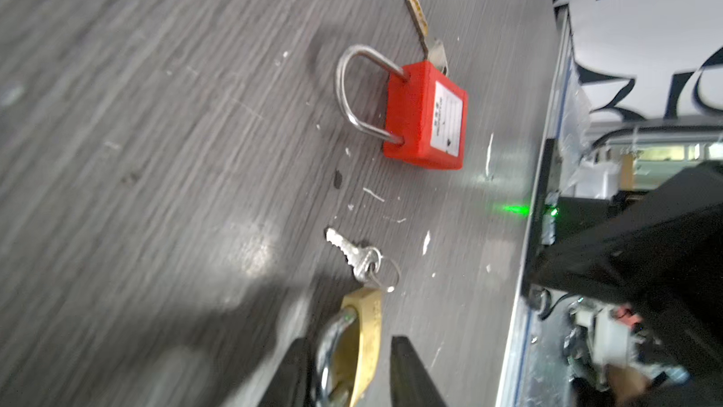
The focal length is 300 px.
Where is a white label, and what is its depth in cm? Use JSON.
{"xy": [446, 101], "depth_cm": 14.1}
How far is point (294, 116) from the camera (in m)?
0.10
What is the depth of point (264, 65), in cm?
9.4
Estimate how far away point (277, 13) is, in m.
0.10
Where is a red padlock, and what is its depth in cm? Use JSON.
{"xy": [422, 134], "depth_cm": 12.7}
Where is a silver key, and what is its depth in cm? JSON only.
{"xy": [363, 257], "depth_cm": 13.2}
